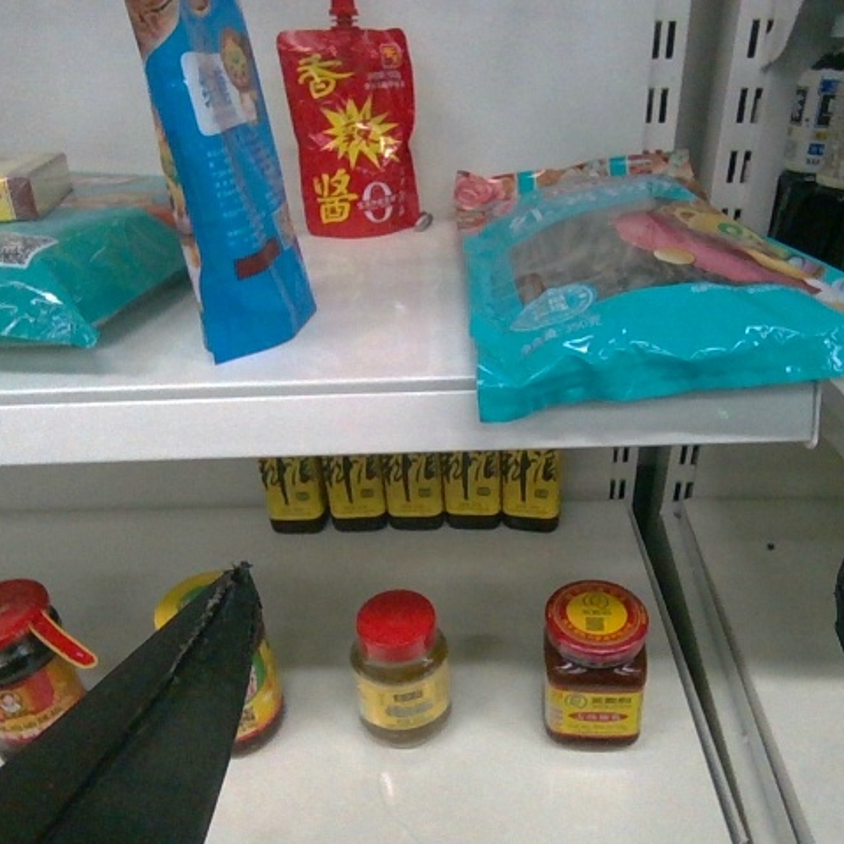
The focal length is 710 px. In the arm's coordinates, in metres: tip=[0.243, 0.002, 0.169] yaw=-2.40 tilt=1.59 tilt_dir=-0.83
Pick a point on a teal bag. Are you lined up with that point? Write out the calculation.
Teal bag: at (674, 299)
Going straight down, the gripper lands: below the picture
Offset right in the picture ≈ 0.081 m
Offset up in the picture ≈ 0.229 m
Picture right, in the arm's axes = (cos(yaw), sin(yaw)) = (cos(-2.40), sin(-2.40)) = (-0.737, -0.675)
Picture up, in the arm's axes = (-sin(yaw), cos(yaw)) = (0.675, -0.737)
Move = offset right × picture right + offset up × picture up = 0.081 × (-0.737, -0.675) + 0.229 × (0.675, -0.737) = (0.095, -0.223) m
Goal = tip + move = (0.243, 0.002) + (0.095, -0.223) = (0.338, -0.221) m
Distance to move = √(0.095² + (-0.223)²) = 0.242 m
Lined up (within 0.02 m)? 0.242 ≥ 0.02, so no
